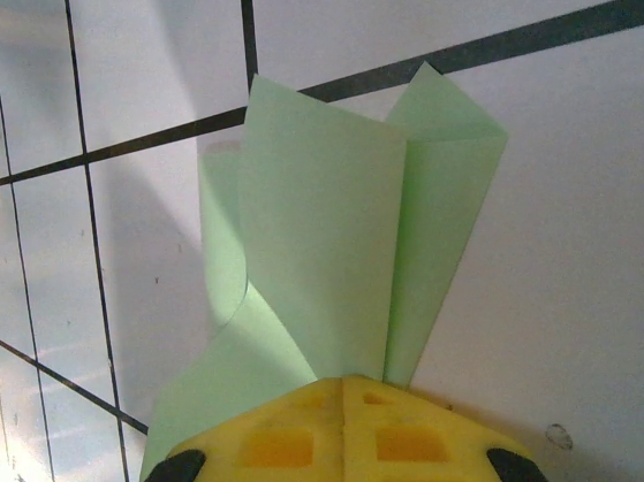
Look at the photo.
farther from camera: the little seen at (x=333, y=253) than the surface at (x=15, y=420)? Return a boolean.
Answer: false
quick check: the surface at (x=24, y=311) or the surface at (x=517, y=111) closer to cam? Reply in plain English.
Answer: I'd say the surface at (x=517, y=111).
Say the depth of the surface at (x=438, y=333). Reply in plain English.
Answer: Around 79 mm.
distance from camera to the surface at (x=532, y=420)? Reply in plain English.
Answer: Roughly 70 mm.
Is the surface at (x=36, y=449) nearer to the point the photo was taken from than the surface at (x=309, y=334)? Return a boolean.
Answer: false
